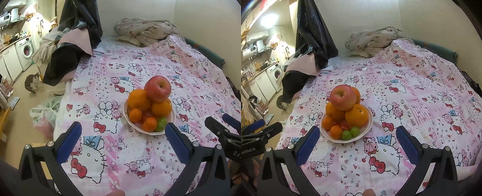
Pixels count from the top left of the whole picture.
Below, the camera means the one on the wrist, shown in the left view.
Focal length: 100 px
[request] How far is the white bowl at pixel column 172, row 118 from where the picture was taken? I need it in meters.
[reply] Around 0.317 m.
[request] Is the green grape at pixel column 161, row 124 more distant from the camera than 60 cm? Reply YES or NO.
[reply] NO.
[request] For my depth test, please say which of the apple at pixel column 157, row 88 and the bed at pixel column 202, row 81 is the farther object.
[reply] The bed.
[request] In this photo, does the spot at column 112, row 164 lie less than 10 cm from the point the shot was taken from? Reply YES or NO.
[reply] NO.
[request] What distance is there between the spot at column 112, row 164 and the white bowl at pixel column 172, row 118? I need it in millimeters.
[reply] Around 256 mm.
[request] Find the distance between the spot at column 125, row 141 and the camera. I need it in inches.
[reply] Around 10.5 in.
